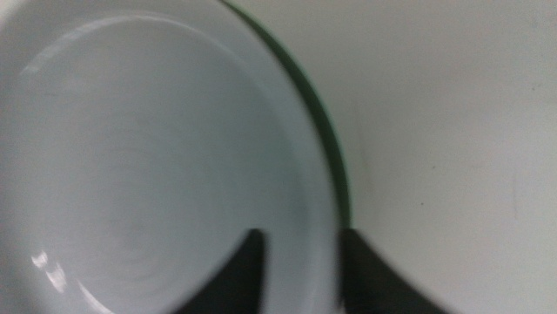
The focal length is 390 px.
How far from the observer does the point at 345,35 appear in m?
0.165

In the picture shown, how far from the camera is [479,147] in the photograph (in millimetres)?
159

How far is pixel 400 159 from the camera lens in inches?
6.54

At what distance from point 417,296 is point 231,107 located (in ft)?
0.382

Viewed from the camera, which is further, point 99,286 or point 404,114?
point 99,286

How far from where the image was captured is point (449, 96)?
0.160 meters

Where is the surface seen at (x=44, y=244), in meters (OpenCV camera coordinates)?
(-0.112, 0.042, 0.189)

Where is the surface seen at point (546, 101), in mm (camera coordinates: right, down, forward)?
(104, -21, 153)

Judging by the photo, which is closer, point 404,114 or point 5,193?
point 404,114

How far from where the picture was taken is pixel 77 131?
18.0 centimetres

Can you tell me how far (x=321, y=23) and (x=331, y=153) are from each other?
0.181 ft

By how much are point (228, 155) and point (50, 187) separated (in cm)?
8.6

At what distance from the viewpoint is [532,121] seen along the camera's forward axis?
0.155 meters

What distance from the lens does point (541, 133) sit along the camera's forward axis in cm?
15.5

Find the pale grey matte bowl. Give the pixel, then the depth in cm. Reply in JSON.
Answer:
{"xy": [44, 262], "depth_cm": 19.0}

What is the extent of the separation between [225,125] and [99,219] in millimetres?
73

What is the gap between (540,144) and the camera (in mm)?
155
